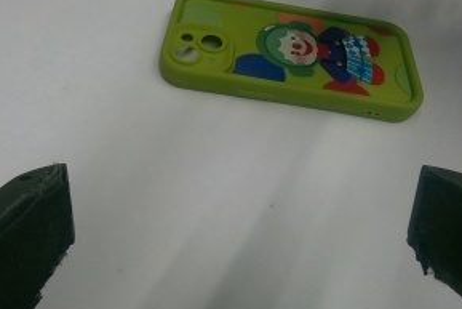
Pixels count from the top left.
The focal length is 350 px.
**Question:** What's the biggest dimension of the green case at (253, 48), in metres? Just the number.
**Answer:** 0.149

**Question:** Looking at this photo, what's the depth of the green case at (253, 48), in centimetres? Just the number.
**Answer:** 20.3

